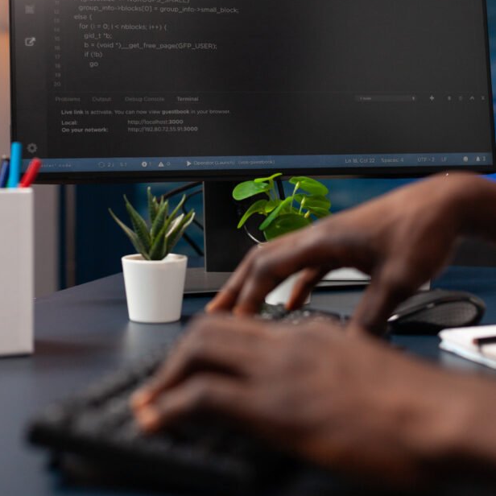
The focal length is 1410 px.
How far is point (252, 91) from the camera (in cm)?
166.3
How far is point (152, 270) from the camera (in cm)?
143.9
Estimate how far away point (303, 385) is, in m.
0.940
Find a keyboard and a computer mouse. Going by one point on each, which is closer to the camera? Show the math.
Keyboard: pixel (158, 456), depth: about 97.1 cm
Computer mouse: pixel (436, 312), depth: about 137.4 cm
Compare the depths: 97.1 < 137.4
Answer: keyboard
